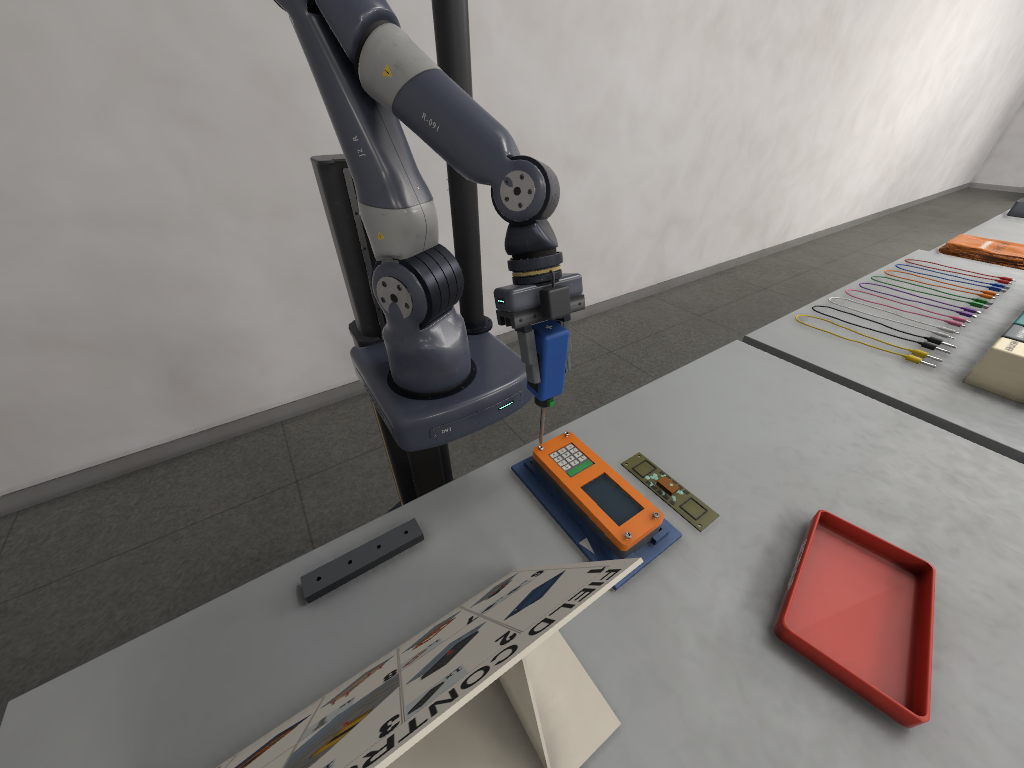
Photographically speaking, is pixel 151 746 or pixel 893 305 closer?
pixel 151 746

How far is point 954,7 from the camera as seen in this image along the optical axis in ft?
12.569

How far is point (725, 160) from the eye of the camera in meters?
3.017

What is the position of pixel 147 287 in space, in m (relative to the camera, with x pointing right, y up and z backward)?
(-1.426, 0.377, -1.458)

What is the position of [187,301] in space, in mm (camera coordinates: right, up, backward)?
(-1348, 343, -1548)

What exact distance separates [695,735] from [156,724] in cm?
55.7

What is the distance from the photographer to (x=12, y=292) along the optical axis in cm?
127.3

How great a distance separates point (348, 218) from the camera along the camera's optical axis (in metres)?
0.648

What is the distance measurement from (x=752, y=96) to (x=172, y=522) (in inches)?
173.89

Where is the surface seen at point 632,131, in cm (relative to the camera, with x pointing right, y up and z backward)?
(76.6, 160.4, -236.9)

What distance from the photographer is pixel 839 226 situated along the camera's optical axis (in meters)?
4.985

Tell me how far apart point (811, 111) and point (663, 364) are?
2999 mm

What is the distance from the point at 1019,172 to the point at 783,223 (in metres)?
7.823

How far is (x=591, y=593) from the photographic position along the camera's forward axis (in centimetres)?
24.2

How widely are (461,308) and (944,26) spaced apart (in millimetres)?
6644

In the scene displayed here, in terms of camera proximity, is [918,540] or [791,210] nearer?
[918,540]

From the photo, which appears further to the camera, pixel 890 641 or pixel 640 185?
pixel 640 185

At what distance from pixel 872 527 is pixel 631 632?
42.7cm

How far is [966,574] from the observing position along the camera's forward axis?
51.0cm

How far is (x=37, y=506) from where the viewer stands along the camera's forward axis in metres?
1.589

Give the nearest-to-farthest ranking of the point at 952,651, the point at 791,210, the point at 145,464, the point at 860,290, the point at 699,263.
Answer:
the point at 952,651
the point at 860,290
the point at 145,464
the point at 699,263
the point at 791,210

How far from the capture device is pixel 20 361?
1.365 metres

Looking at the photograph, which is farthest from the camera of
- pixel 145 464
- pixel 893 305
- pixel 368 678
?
pixel 145 464
